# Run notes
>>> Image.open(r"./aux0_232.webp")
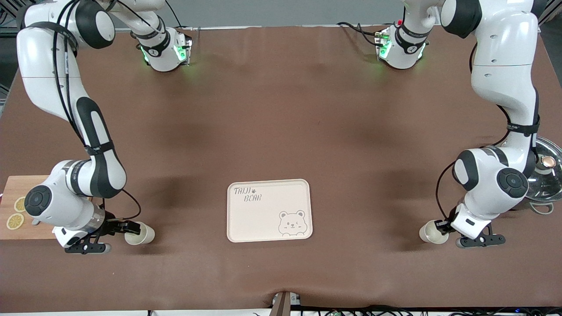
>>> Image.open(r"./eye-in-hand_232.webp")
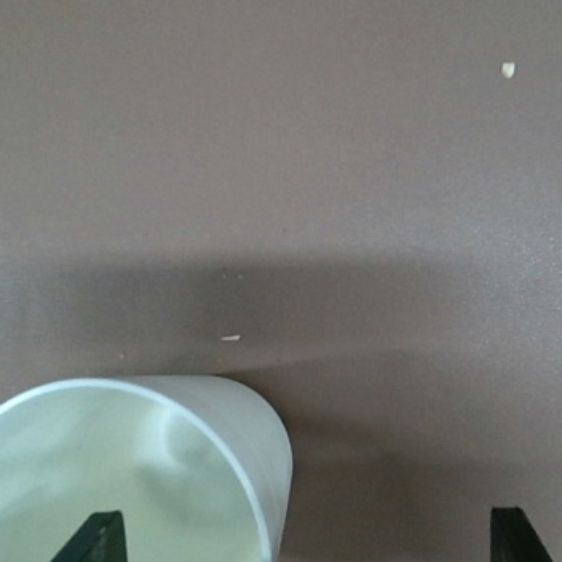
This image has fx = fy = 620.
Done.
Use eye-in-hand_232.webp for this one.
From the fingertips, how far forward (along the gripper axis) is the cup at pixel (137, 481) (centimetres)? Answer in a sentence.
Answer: Along the tool axis, the cup at pixel (137, 481) sits beyond the tool tip by 4.5 centimeters.
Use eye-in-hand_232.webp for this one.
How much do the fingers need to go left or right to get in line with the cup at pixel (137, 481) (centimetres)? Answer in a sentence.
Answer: The arm's lateral step to align the jaws with the cup at pixel (137, 481) is 6.0 centimeters to the left.
